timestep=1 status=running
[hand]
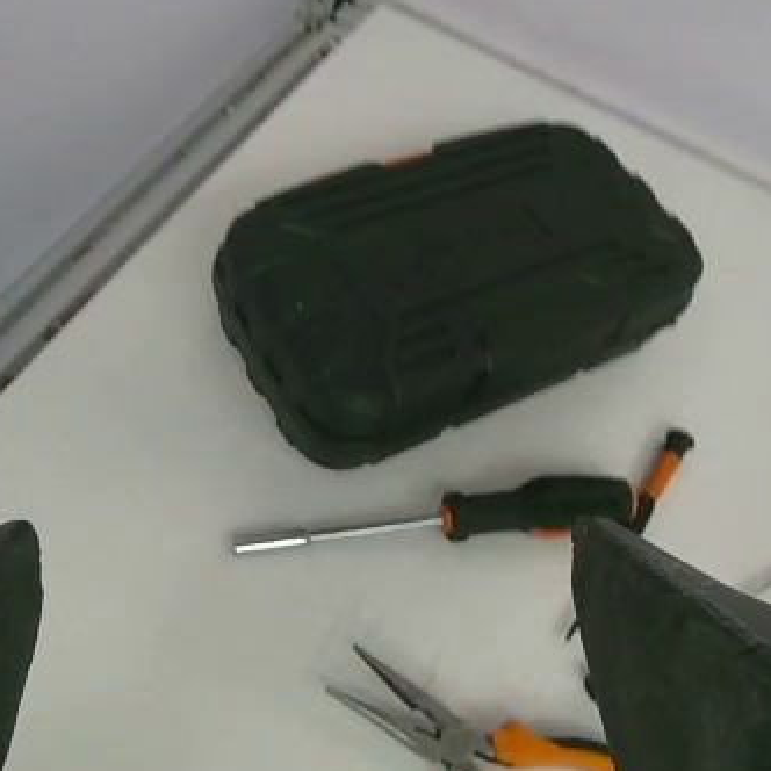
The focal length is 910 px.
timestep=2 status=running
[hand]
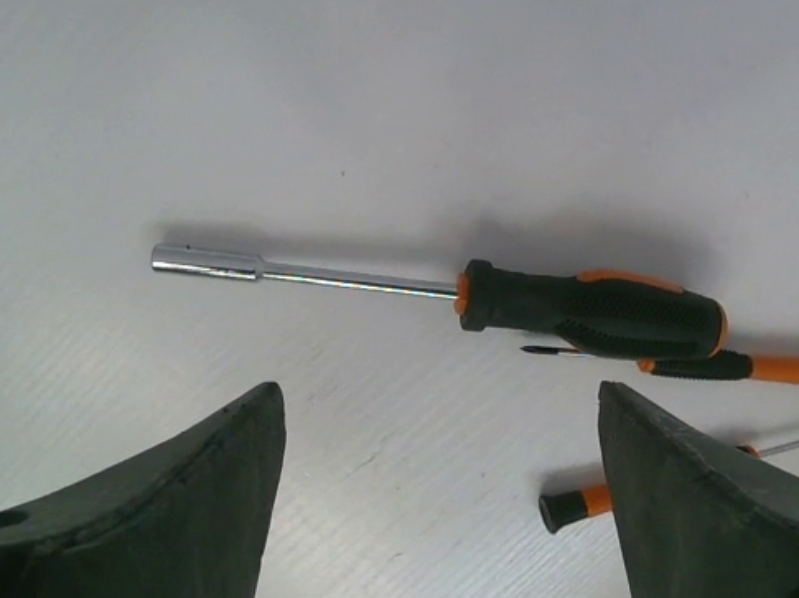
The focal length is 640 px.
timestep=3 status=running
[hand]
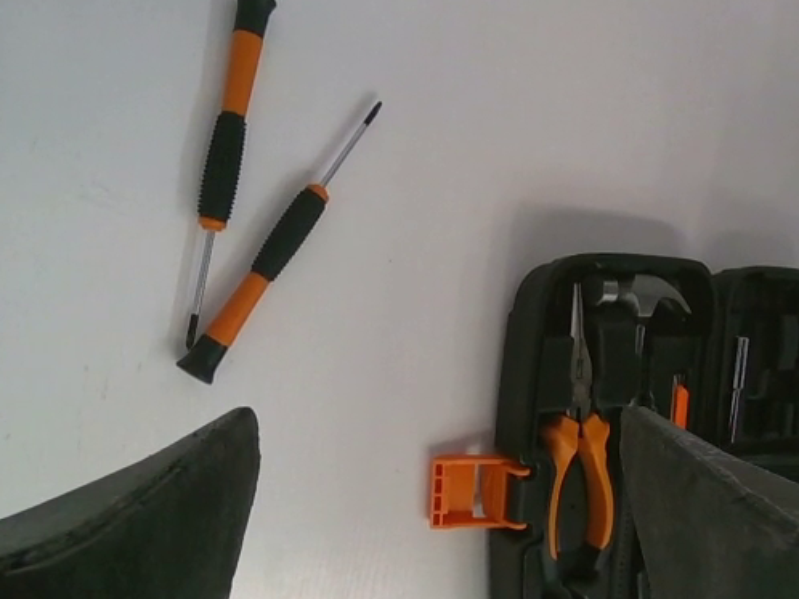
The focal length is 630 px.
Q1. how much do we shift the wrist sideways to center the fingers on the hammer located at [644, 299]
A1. right: 4.5 in

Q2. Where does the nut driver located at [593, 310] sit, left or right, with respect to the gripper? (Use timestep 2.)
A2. right

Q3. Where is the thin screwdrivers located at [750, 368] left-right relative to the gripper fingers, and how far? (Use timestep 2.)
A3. right: 4.8 in

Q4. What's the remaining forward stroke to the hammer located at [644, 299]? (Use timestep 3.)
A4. approximately 6.5 in

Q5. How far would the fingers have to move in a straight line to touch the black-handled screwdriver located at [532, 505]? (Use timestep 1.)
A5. approximately 11.7 in

